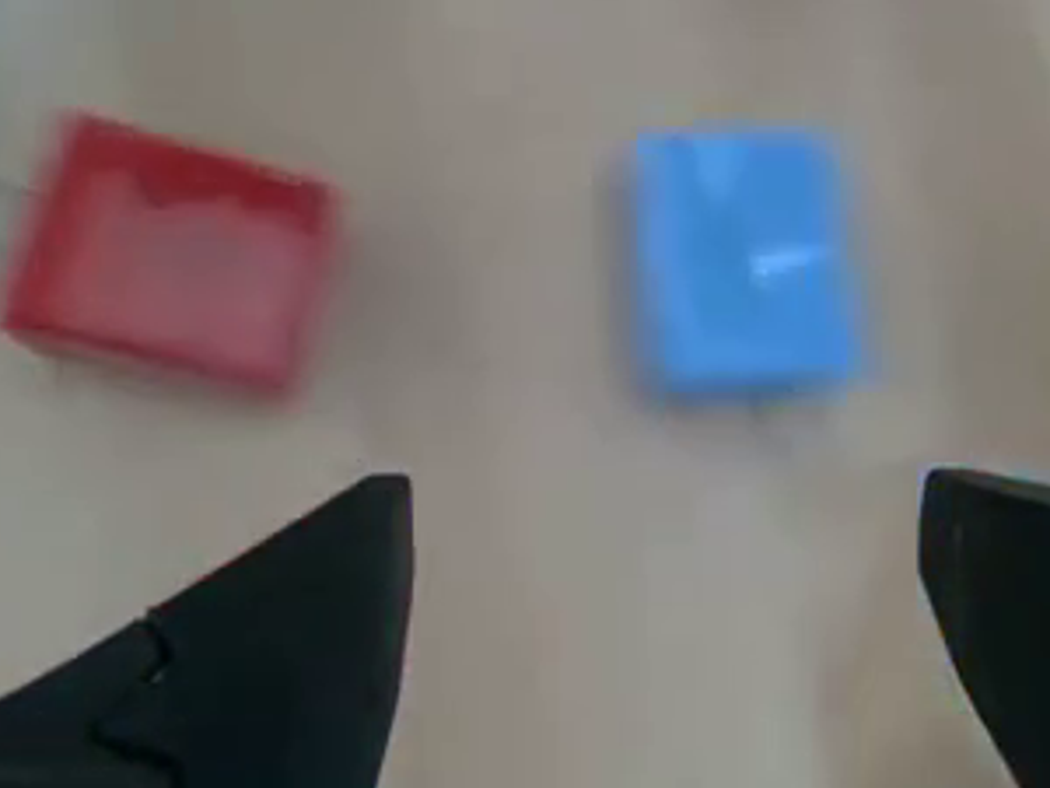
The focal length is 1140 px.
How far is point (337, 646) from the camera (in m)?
0.082
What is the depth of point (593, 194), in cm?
27.2
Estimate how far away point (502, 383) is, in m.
0.258
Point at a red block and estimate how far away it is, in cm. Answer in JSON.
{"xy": [173, 250], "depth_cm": 22.5}
